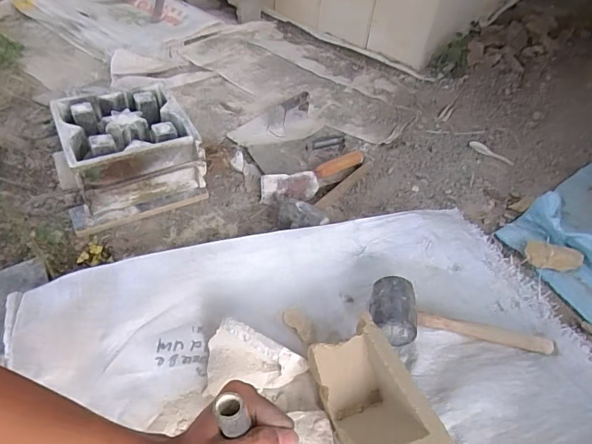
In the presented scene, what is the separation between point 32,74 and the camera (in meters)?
1.117

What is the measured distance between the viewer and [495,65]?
143.7cm

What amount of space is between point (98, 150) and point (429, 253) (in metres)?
0.620

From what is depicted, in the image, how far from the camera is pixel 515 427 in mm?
597

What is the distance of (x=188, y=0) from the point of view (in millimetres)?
1476

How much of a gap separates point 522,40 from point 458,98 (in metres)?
0.480

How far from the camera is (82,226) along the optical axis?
2.501 feet

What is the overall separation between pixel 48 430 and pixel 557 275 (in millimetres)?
820

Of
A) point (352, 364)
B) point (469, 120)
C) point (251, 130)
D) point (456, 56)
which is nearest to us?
point (352, 364)

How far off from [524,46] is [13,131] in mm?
1585

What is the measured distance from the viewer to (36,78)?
1.107 metres

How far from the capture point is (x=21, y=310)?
608 mm

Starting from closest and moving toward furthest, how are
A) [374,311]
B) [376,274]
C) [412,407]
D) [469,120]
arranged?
[412,407] < [374,311] < [376,274] < [469,120]

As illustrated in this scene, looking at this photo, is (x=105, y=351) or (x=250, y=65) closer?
(x=105, y=351)

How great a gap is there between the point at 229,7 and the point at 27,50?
0.631 metres

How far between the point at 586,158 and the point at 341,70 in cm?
72.0

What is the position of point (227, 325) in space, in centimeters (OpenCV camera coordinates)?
(-9.7, 14.6, 60.4)

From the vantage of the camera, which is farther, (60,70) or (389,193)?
(60,70)

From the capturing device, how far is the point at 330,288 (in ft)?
2.421

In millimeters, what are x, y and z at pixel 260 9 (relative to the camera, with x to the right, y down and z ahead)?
(-123, -737, 1486)

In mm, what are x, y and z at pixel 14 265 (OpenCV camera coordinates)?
(-467, 72, 700)

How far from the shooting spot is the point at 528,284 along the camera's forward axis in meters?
0.777

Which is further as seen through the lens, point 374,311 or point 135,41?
point 135,41
